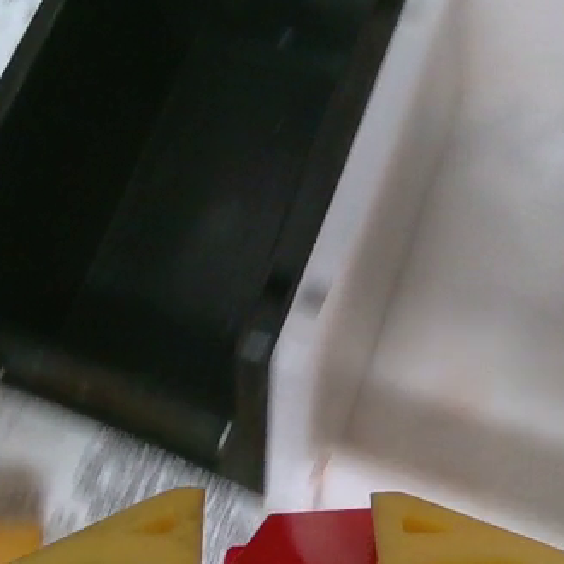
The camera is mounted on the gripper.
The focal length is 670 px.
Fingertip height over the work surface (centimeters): 14
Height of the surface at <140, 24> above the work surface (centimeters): 4
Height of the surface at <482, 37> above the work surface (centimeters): 4
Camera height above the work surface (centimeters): 24
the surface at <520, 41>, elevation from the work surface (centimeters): 4
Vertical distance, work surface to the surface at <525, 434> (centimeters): 0
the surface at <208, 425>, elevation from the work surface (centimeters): 5
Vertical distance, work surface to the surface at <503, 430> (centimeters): 0
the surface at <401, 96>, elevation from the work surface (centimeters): 8
